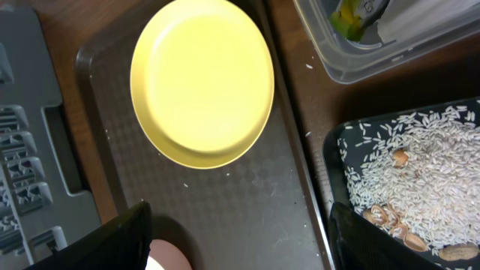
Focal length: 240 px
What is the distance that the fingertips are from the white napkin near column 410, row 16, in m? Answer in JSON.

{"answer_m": 0.177}

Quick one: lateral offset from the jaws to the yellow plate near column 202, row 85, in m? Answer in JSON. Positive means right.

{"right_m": -0.041}

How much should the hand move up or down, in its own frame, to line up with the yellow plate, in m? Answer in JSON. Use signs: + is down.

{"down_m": -0.005}

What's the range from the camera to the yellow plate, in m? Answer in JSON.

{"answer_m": 0.279}

